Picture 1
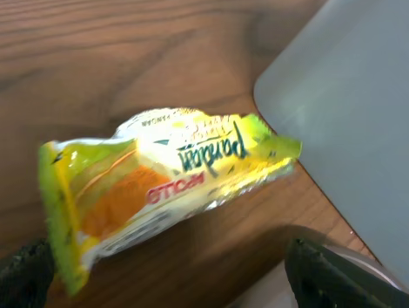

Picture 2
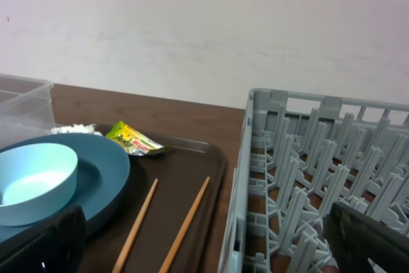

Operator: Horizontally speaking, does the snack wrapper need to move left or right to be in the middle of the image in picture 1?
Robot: Right
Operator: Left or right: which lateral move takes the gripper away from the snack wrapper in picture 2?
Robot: Right
